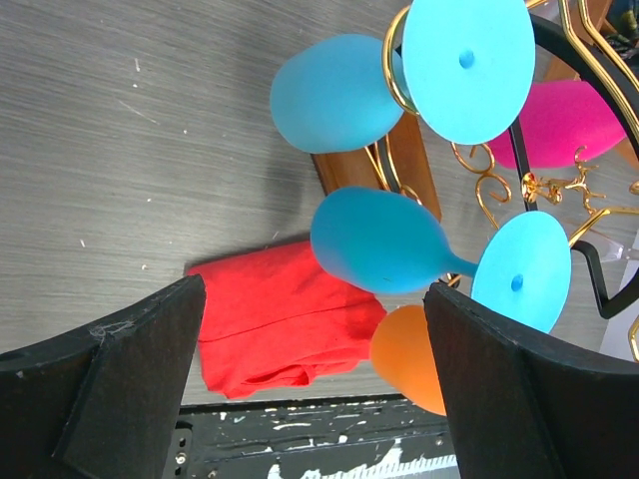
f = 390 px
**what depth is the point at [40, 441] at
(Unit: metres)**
Around 0.064 m.

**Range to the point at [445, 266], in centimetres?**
Approximately 23.8 cm.

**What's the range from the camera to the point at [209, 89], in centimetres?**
Close to 36.8 cm.

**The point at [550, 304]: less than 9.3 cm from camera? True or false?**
False

